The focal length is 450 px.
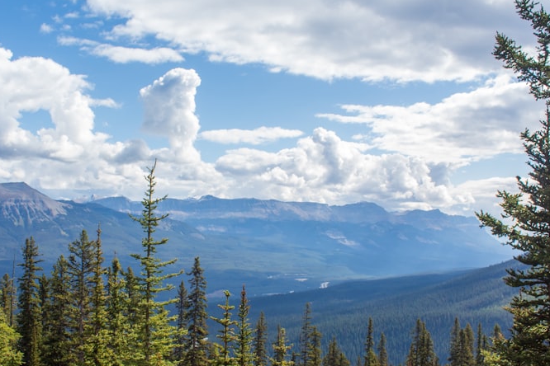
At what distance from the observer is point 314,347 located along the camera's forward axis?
56110mm

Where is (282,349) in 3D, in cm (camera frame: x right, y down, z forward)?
(48, 1116, 2917)

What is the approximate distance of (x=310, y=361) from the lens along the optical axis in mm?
61340

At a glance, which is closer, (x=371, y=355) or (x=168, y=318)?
(x=168, y=318)

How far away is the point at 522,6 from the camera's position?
1282 centimetres

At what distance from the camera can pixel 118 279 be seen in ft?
117

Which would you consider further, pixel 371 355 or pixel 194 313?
pixel 371 355

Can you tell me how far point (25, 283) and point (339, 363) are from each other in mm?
50943

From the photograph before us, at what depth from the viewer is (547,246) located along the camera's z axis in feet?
41.1

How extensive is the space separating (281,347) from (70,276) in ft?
91.6

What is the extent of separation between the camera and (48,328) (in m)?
44.8

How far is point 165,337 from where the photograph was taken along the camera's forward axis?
2096 cm

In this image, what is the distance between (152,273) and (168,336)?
348 cm

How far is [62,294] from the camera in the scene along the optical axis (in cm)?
3831

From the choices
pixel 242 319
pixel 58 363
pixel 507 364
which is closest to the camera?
pixel 507 364

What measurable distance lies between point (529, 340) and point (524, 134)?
631 centimetres

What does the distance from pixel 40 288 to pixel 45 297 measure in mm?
2341

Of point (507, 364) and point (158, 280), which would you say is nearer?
point (507, 364)

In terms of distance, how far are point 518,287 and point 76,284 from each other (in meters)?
40.3

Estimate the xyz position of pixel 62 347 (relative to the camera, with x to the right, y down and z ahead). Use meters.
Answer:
(-17.11, 13.23, 33.98)

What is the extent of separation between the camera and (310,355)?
59.0 m

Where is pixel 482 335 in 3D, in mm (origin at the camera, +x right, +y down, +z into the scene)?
(34901, 26040, 76521)

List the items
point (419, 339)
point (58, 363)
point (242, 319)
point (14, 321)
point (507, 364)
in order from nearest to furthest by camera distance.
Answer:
point (507, 364)
point (242, 319)
point (58, 363)
point (14, 321)
point (419, 339)
